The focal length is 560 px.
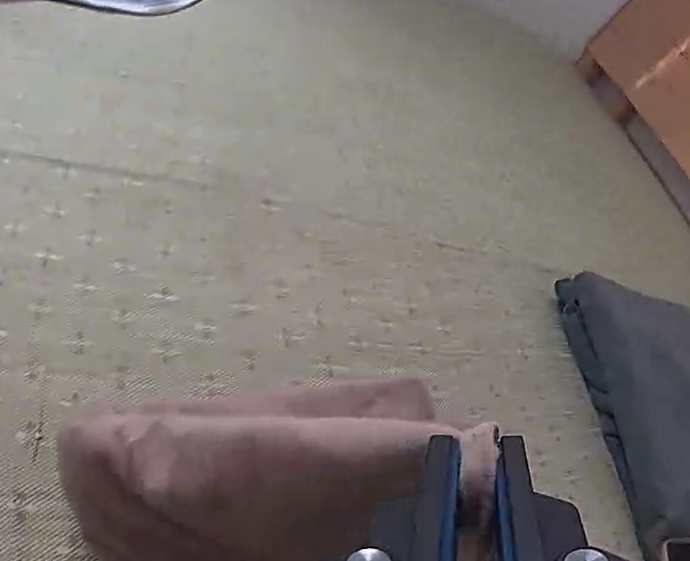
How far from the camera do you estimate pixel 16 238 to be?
0.371 m

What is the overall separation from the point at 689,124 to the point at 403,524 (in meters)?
1.337

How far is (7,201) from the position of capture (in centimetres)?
38.6

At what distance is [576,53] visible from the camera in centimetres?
142.7

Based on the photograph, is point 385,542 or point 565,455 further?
point 565,455

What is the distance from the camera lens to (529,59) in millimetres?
1291

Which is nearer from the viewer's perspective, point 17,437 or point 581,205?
point 17,437

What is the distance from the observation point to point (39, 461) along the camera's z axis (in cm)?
28.7

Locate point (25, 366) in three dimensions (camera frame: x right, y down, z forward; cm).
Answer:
(-21.0, 5.0, 31.8)

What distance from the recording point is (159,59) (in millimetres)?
584

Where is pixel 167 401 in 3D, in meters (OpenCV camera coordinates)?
(-0.119, 0.076, 0.349)

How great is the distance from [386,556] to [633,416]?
0.506 m

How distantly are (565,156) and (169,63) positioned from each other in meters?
0.706

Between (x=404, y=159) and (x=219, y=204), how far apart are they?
0.278 metres

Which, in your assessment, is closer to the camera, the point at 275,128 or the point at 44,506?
the point at 44,506

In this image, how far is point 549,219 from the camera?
76.6 cm

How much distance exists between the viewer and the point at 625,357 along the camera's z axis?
0.516 meters
